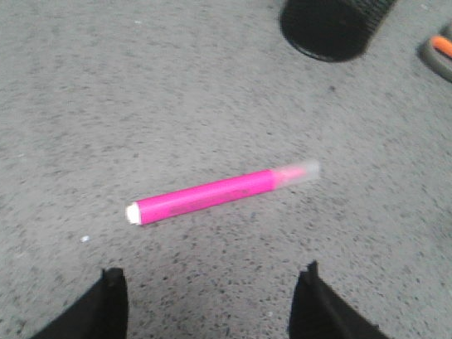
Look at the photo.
Query: to reach the scissors at pixel 451,55 do the jaws go right? (Y/N)
Result: Y
Query: How far forward, along the gripper's axis, is the scissors at pixel 451,55 from the tips of the jaws? [inches]
Result: roughly 10.8 inches
